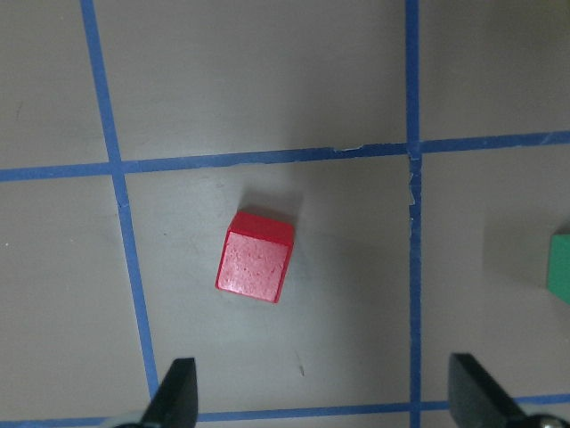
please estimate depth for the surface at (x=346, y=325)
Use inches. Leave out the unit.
14.3
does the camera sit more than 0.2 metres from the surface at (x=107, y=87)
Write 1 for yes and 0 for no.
1
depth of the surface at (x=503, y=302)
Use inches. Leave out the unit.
14.0
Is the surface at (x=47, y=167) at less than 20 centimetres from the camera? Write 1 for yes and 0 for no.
0
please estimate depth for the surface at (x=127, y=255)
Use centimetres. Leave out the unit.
35.1
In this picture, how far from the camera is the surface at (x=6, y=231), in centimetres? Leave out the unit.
34.8
